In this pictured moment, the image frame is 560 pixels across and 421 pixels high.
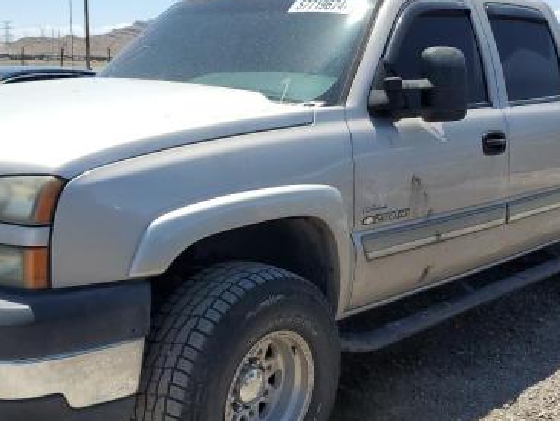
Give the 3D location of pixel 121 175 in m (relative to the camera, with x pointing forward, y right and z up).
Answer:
(2.41, -0.49, 0.11)

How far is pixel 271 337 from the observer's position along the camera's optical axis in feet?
9.33

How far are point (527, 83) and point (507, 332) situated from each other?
1.51 meters

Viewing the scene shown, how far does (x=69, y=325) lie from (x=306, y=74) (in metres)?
1.60

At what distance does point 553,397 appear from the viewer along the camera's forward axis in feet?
13.1

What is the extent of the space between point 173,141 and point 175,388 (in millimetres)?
803

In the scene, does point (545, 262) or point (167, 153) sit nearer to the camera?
point (167, 153)

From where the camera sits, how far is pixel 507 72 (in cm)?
431

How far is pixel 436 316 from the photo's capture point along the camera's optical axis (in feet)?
12.6

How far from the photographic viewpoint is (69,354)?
2299 mm

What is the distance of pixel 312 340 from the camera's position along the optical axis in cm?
297

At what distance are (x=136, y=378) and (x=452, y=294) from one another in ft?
9.05

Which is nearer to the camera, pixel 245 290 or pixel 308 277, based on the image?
pixel 245 290

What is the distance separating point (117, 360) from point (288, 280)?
72 cm

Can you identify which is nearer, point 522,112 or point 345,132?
point 345,132

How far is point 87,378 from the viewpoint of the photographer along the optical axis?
7.76 feet

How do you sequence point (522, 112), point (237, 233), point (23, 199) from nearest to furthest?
point (23, 199), point (237, 233), point (522, 112)

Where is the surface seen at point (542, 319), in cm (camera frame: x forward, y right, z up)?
(516, 167, -69)

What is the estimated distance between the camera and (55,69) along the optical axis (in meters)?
8.48

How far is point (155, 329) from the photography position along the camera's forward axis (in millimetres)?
2632

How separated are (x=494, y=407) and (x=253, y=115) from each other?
6.37ft

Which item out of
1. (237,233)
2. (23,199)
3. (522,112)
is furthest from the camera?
(522,112)

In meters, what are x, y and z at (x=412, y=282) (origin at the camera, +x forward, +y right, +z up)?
(3.72, 0.61, -0.33)
